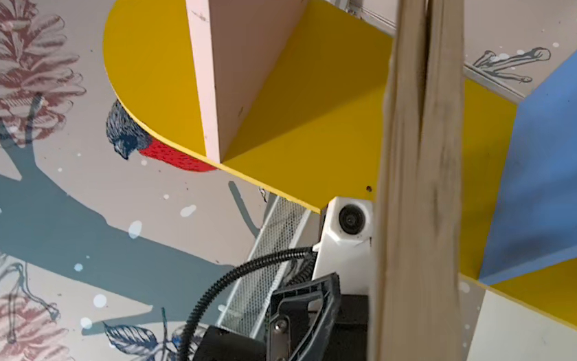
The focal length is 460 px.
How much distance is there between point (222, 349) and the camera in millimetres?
371

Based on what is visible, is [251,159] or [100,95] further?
[100,95]

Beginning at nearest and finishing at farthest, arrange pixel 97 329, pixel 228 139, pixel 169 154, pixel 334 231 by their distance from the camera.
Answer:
pixel 334 231 → pixel 228 139 → pixel 97 329 → pixel 169 154

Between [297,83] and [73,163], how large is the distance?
481 millimetres

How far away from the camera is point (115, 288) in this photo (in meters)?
0.78

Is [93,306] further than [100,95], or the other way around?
[100,95]

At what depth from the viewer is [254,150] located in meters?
0.43

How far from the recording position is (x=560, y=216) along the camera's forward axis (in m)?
0.31

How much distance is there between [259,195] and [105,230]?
0.733ft

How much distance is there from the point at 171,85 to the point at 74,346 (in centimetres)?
47.4

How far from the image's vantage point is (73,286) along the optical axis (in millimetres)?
779

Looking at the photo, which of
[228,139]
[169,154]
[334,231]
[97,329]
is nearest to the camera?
[334,231]

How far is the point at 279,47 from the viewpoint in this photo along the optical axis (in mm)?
447

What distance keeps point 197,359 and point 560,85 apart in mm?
375

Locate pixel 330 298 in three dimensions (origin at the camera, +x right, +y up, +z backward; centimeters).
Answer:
(2.4, -5.9, -25.2)

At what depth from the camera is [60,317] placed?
77.1 cm

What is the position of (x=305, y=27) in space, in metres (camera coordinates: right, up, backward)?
(0.020, 0.145, -0.481)

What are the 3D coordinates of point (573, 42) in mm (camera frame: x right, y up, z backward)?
(447, 206, -643)

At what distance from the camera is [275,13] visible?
1.230ft

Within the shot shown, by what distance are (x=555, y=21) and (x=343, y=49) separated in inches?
15.45

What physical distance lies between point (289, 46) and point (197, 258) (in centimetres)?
42.0

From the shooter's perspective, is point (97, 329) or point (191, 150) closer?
point (191, 150)

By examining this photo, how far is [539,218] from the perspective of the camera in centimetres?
33.9
